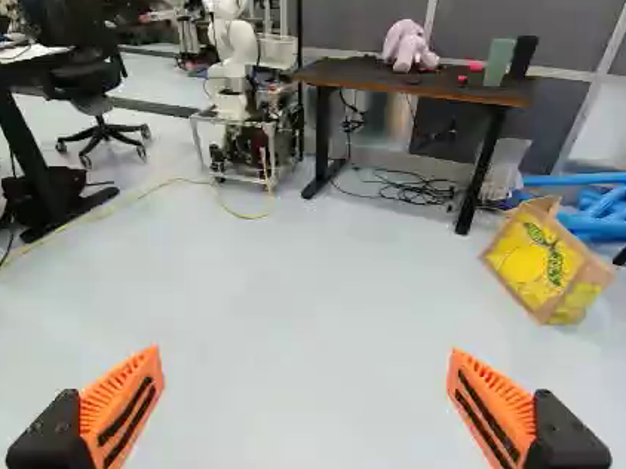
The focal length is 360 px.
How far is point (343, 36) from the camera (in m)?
1.958
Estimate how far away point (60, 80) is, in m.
2.096
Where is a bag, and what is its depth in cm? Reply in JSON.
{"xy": [548, 264], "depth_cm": 131.4}
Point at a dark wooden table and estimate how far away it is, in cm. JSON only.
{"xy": [390, 76], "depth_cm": 160.4}
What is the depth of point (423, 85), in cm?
148.7
